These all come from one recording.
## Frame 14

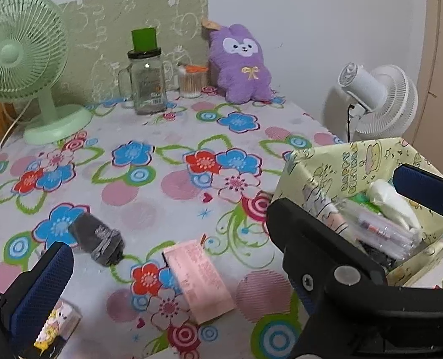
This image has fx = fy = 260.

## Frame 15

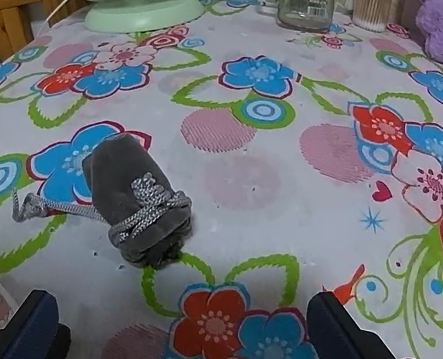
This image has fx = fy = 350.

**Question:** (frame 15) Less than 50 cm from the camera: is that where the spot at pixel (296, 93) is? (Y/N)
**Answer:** Y

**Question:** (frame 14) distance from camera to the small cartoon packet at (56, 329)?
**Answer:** Maybe 16.1 cm.

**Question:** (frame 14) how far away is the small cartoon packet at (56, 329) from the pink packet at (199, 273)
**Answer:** My estimate is 14.5 cm.

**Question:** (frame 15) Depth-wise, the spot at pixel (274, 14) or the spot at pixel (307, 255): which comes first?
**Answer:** The spot at pixel (307, 255) is nearer.

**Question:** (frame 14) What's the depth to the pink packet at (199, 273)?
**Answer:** Depth: 23.8 cm.

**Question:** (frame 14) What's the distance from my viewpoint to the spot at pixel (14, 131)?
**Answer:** 49.2 cm, roughly.

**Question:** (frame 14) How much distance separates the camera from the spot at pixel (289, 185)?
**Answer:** The camera is 24.8 cm from the spot at pixel (289, 185).

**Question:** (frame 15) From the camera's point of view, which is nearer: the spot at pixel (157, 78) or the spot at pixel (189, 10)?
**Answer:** the spot at pixel (157, 78)

